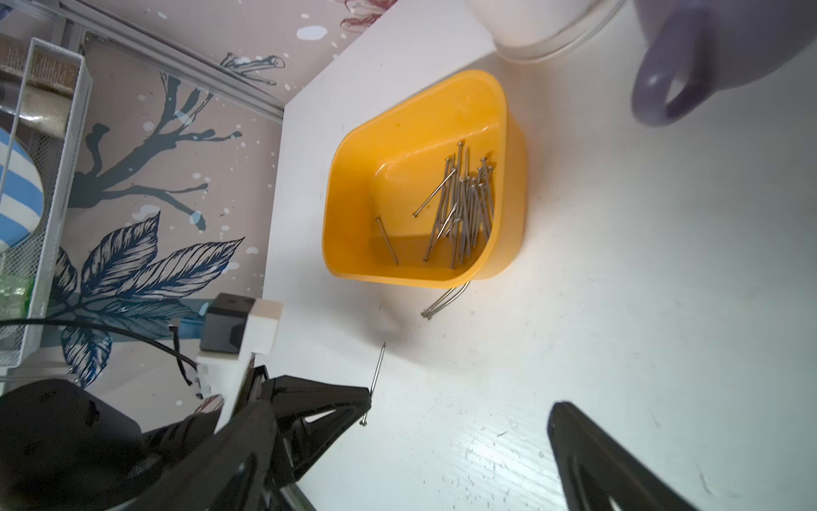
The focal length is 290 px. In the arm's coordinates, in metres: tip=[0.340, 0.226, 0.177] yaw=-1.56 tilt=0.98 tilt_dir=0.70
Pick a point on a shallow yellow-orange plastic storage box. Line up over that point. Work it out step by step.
Shallow yellow-orange plastic storage box: pixel (387, 171)
Spot straight below the gripper: (565, 367)
Gap right in the image ≈ -0.192 m
Gap up in the image ≈ 0.214 m
Image right, in the arm's axes = (cos(yaw), sin(yaw)) = (cos(-1.56), sin(-1.56)) = (0.011, -1.000)
Image up, in the arm's axes = (-sin(yaw), cos(yaw)) = (1.000, 0.011)
Move = gap right · image right + gap up · image up = -0.192 · (0.011, -1.000) + 0.214 · (1.000, 0.011) = (0.212, 0.194) m
New position = tip + move = (0.340, 0.226) + (0.212, 0.194) = (0.552, 0.420) m
Length of the move = √(0.212² + 0.194²) = 0.287 m
Lined up before moving (within 0.02 m)? 0.287 ≥ 0.02, so no
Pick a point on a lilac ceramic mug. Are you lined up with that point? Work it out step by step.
Lilac ceramic mug: pixel (719, 43)
Spot straight below the gripper: (565, 367)
Gap right in the image ≈ 0.099 m
Gap up in the image ≈ 0.141 m
Image right, in the arm's axes = (cos(yaw), sin(yaw)) = (cos(-1.56), sin(-1.56)) = (0.011, -1.000)
Image up, in the arm's axes = (-sin(yaw), cos(yaw)) = (1.000, 0.011)
Move = gap right · image right + gap up · image up = 0.099 · (0.011, -1.000) + 0.141 · (1.000, 0.011) = (0.142, -0.097) m
New position = tip + move = (0.340, 0.226) + (0.142, -0.097) = (0.482, 0.129) m
Length of the move = √(0.142² + (-0.097)²) = 0.172 m
Lined up (within 0.02 m)? 0.172 ≥ 0.02, so no
